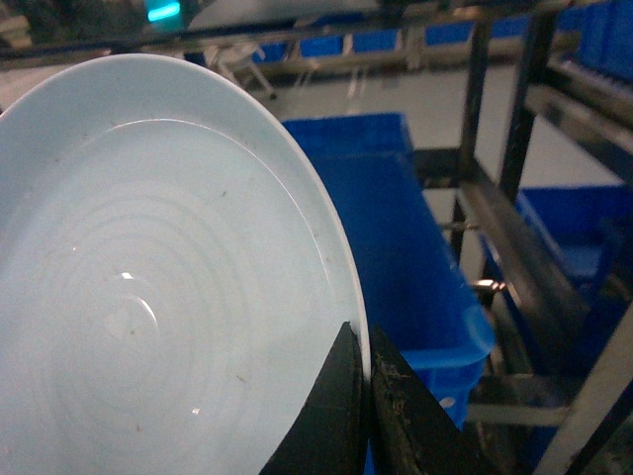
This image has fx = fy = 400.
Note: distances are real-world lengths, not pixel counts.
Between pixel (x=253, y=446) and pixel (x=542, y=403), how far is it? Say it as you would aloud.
Forty-one centimetres.
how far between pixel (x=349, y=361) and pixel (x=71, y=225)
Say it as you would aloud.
Twelve centimetres.
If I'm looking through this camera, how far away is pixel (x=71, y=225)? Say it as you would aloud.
Fourteen centimetres.
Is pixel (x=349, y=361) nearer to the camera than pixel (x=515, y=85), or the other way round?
Pixel (x=349, y=361).
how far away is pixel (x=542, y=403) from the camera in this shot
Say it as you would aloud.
Forty-two centimetres.
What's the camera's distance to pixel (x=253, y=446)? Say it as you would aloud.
Eleven centimetres.
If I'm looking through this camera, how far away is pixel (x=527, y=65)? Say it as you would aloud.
Eighty-six centimetres.
